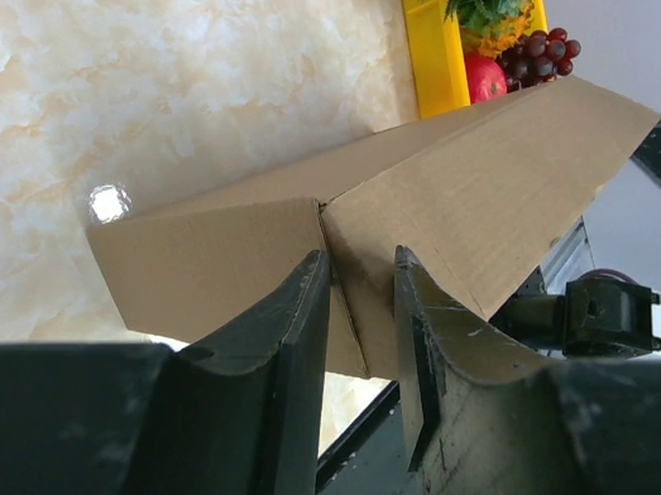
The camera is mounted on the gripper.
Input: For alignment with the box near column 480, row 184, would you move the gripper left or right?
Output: Right.
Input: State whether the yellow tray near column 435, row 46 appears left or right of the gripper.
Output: Right.
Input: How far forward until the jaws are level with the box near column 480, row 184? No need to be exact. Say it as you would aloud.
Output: Forty-nine millimetres.
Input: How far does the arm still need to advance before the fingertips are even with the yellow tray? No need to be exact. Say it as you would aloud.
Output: Three hundred forty-one millimetres.
